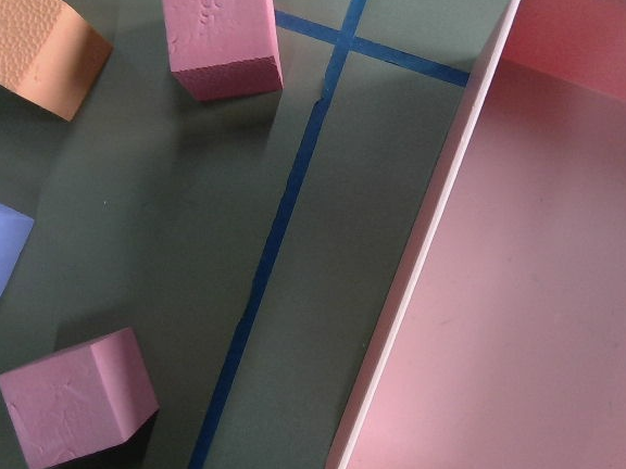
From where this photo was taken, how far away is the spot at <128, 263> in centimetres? 34.1 cm.
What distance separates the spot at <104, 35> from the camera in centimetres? 34.5 cm.
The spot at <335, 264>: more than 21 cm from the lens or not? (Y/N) Y.
